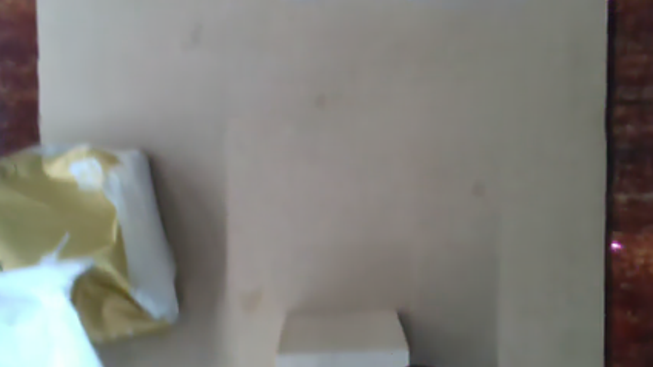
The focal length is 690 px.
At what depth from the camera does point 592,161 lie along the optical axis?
1.186 feet

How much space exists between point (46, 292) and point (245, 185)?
0.11 metres

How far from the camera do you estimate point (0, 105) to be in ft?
1.20

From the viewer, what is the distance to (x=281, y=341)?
33.0 cm

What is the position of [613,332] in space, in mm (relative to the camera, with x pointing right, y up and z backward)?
(153, -79, -373)

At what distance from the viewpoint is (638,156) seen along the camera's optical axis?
14.40 inches

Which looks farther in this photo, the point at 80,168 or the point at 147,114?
the point at 147,114

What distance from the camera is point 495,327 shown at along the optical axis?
1.212 feet

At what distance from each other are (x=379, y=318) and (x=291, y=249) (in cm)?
5.8

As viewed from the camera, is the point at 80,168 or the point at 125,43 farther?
the point at 125,43

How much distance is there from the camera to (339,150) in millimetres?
362

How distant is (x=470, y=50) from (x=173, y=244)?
18.5cm

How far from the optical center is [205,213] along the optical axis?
0.36 m

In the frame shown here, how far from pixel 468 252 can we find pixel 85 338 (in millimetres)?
193

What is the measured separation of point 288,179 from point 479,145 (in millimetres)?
101

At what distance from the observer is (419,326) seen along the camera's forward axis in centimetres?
36.9

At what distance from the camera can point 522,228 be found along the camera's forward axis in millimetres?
365

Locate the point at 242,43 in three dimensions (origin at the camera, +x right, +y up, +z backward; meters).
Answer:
(-0.043, 0.072, -0.358)

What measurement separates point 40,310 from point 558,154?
267 mm

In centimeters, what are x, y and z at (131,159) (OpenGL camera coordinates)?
(-9.5, 1.2, -33.9)

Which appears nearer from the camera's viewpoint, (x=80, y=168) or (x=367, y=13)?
(x=80, y=168)
